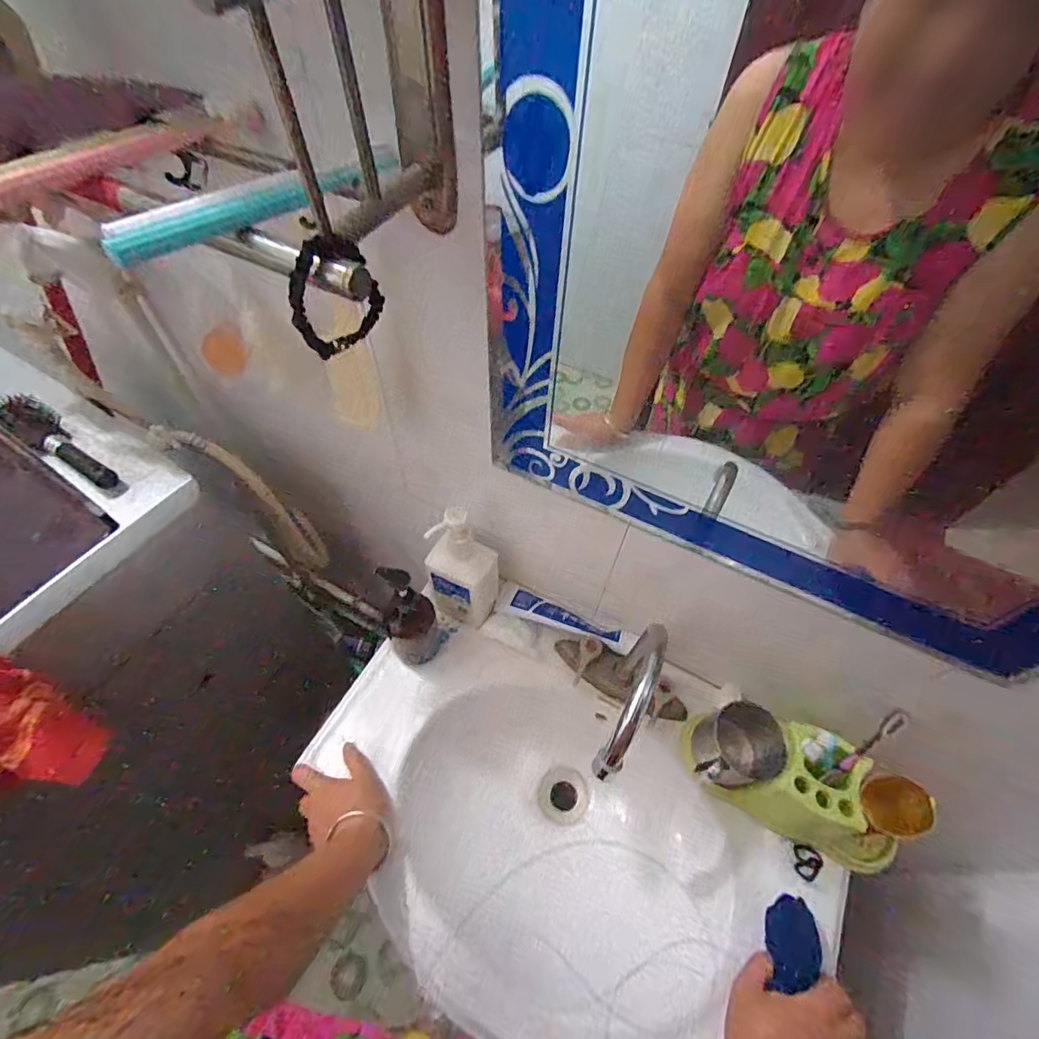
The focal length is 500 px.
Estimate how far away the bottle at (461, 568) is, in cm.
63.9
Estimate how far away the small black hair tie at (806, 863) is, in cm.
56.2
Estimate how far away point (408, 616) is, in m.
0.589
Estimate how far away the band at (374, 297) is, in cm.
27.5
